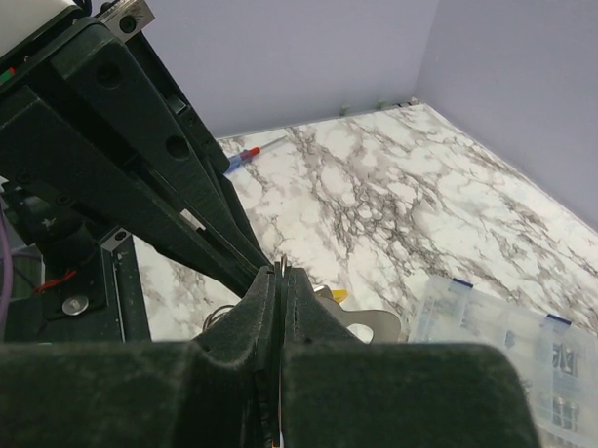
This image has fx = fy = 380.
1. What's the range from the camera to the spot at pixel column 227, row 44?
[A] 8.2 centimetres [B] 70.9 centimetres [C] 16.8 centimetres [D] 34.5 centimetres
[B] 70.9 centimetres
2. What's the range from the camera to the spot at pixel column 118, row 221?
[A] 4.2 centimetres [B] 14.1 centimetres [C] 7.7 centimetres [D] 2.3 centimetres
[B] 14.1 centimetres
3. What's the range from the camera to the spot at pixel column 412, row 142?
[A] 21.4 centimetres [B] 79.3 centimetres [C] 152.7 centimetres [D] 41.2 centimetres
[B] 79.3 centimetres
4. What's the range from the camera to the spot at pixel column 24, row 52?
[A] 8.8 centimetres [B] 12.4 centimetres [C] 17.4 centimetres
[B] 12.4 centimetres
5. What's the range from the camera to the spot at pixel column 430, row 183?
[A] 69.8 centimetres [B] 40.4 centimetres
[A] 69.8 centimetres
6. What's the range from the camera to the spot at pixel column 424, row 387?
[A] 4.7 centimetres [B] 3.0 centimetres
[B] 3.0 centimetres
